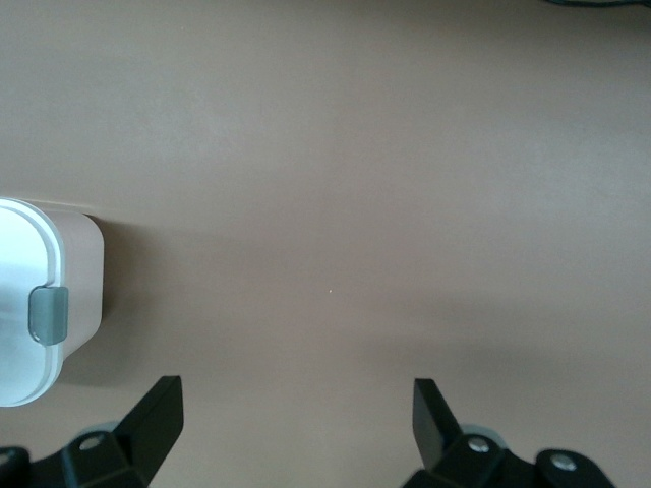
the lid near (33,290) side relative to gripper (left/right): left
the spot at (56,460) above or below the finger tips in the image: below
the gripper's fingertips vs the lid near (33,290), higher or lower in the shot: lower
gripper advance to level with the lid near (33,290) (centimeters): 26.1
